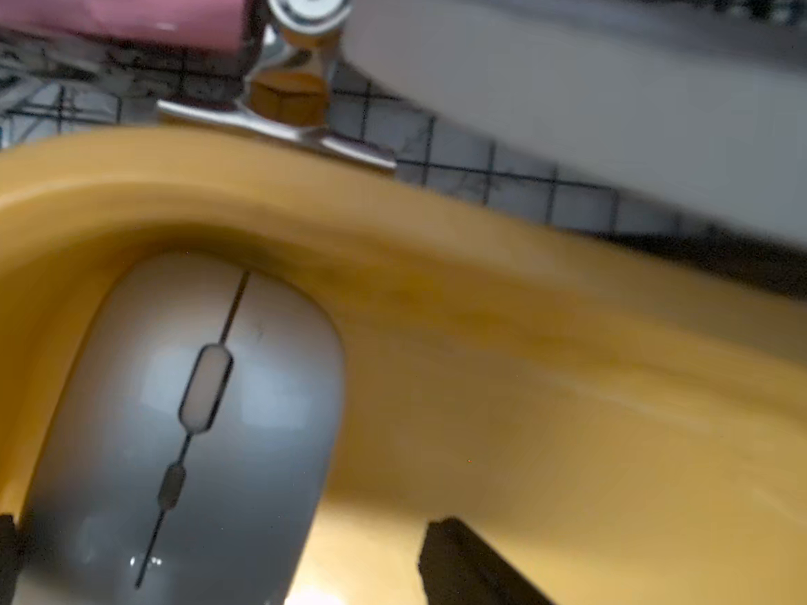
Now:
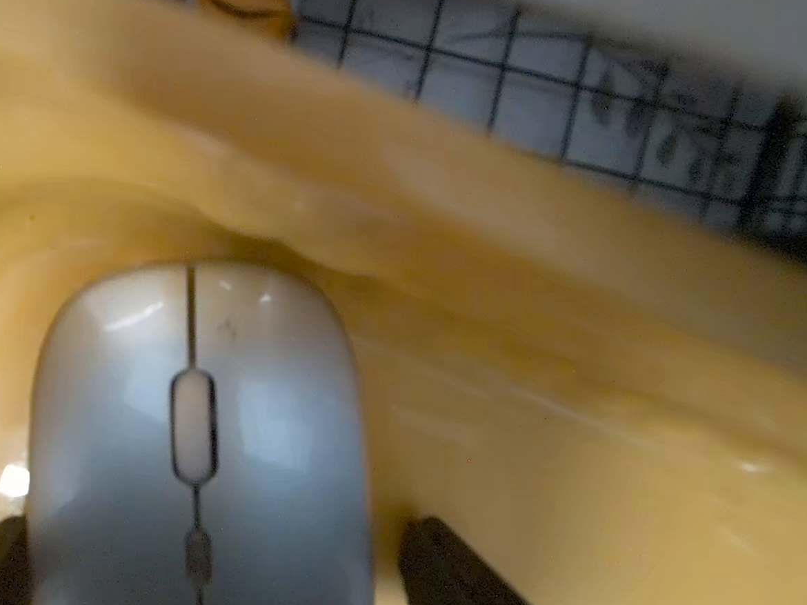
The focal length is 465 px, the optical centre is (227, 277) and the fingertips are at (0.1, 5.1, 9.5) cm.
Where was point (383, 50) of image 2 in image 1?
[397, 108]
